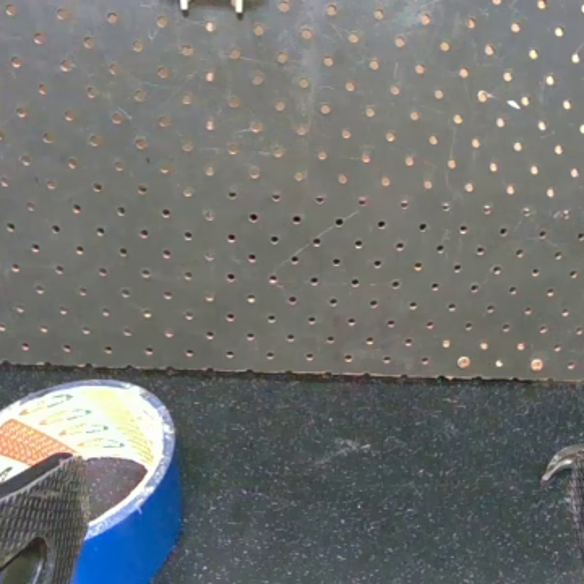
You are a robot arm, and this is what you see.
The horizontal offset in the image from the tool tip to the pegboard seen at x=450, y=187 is 2.6 in right.
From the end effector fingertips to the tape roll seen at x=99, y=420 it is 8.2 in.
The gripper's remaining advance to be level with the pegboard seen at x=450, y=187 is 9.3 in.
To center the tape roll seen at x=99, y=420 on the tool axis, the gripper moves 4.7 in left and 4.3 in down.
